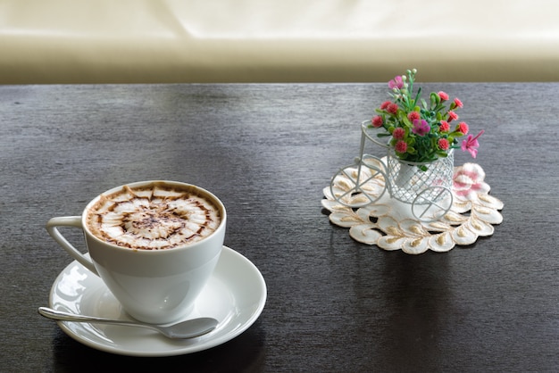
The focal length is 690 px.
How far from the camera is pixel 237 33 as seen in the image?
1.75 m

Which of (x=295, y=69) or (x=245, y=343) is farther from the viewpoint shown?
(x=295, y=69)

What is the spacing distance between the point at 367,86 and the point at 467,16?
30.6 inches

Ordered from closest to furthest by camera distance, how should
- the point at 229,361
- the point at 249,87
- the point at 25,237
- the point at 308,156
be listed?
the point at 229,361
the point at 25,237
the point at 308,156
the point at 249,87

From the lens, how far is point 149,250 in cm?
59

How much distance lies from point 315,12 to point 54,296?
137 cm

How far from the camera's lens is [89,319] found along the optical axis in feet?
2.04

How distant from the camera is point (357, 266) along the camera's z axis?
0.75 m

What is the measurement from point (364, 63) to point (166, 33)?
0.50 m

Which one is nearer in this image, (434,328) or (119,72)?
(434,328)

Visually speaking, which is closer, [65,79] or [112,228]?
[112,228]

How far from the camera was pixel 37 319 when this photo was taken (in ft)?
2.15

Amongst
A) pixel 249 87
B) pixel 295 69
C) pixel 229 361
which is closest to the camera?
pixel 229 361

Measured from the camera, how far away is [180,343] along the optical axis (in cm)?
62

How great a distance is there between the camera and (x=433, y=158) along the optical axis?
0.85 meters

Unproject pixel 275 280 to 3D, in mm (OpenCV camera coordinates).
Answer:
(-4, 98, 725)

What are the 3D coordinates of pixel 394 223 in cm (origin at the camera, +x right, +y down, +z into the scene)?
(14, 5, 84)

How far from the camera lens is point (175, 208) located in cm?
66

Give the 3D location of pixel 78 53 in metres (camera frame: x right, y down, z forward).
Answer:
(-0.49, -0.32, 1.68)

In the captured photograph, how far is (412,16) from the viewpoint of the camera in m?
1.85

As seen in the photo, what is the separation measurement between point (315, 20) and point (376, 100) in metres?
0.73

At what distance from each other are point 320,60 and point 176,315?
3.73 feet

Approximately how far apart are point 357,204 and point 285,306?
0.24 meters
